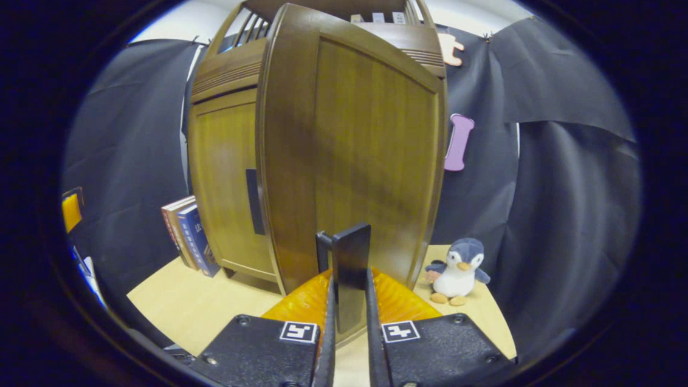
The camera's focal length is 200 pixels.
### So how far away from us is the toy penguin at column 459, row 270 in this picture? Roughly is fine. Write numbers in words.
twelve centimetres

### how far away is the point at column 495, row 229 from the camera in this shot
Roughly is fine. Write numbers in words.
twenty-six centimetres

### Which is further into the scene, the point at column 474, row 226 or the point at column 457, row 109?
the point at column 474, row 226

